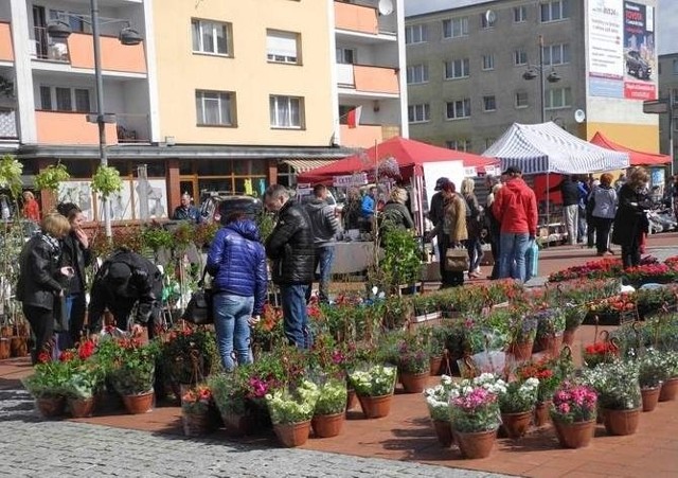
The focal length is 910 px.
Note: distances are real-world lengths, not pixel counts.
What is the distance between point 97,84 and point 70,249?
1413 centimetres

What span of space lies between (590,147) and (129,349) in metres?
18.4

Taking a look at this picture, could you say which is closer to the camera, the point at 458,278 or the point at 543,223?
the point at 458,278

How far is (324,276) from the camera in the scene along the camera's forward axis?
12.1 meters

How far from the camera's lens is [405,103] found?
4038 centimetres

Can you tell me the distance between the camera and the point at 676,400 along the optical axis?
6973mm

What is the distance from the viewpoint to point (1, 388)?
9023 mm

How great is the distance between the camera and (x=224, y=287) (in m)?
7.43

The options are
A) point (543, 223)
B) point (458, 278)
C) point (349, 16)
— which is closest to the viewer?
point (458, 278)

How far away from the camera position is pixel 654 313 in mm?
9812

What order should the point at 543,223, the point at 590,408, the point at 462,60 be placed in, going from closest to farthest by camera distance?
1. the point at 590,408
2. the point at 543,223
3. the point at 462,60

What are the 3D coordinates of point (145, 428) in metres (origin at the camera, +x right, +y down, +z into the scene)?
(-1.51, 1.48, 7.08)

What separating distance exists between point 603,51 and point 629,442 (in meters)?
51.6

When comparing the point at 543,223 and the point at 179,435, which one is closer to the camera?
the point at 179,435

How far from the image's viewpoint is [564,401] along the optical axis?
19.0 ft

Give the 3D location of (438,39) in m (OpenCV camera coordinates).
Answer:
(6.44, -12.95, 58.94)

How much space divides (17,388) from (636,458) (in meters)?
6.11

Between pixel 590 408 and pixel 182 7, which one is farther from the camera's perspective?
pixel 182 7

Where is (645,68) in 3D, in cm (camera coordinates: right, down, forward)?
(1970, -1096, 5822)

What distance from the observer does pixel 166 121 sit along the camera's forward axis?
103ft

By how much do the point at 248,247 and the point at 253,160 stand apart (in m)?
26.9

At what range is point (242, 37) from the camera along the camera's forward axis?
111 feet

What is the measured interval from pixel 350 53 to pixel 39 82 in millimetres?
15411
